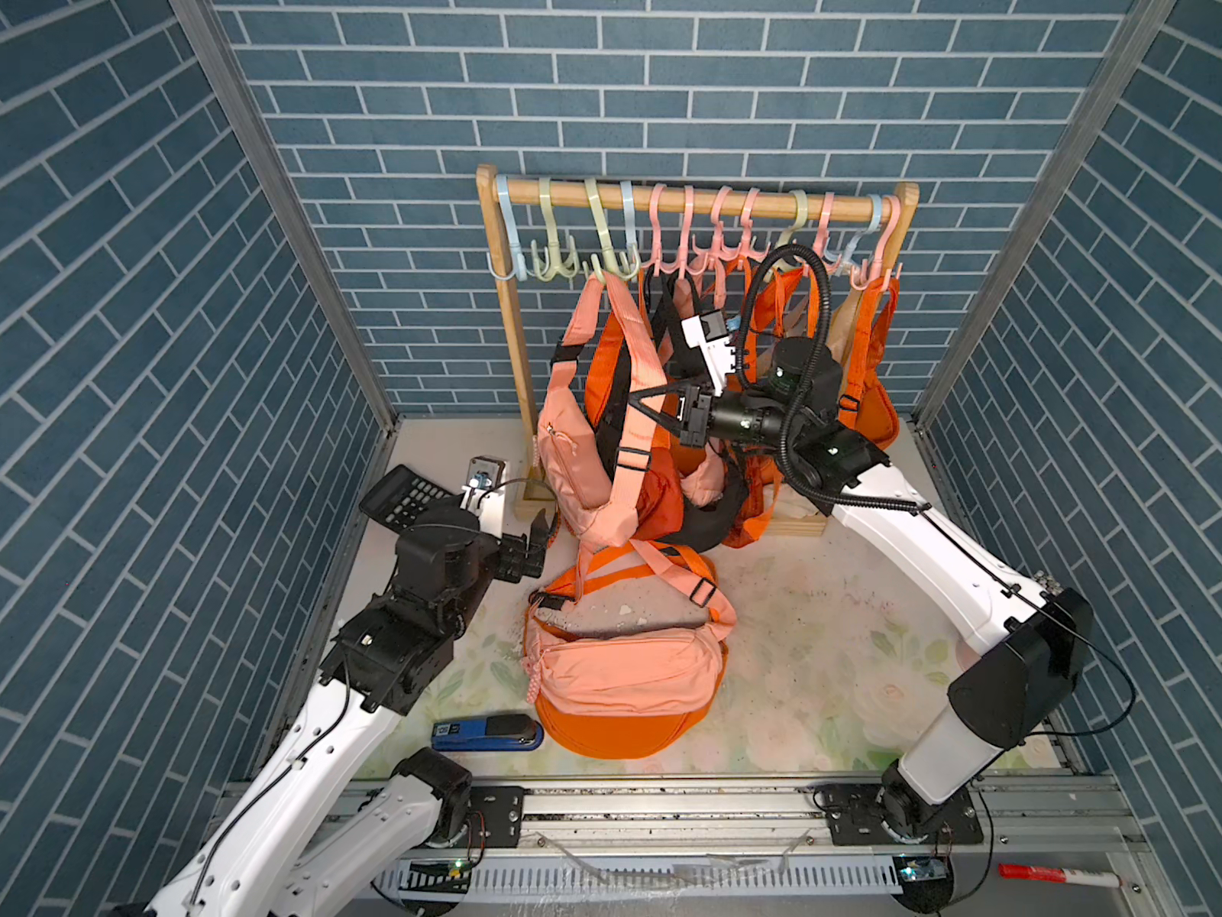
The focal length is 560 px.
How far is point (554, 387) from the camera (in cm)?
86.2
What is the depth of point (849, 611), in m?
0.95
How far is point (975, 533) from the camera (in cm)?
110.3
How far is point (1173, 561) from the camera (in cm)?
69.2
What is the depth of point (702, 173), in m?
0.87
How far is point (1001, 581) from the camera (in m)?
0.47
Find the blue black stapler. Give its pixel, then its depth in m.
(447, 732), 0.788 m
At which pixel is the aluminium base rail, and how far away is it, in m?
(936, 844), 0.730 m
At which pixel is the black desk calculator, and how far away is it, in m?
(405, 499), 1.062 m
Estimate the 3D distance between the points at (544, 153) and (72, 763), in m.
0.93
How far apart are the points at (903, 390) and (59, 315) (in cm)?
132.5
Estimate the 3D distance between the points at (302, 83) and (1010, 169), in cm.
105.0
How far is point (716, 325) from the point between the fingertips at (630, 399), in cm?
13.3
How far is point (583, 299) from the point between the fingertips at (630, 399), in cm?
16.3
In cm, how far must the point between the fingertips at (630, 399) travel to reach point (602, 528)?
18.6
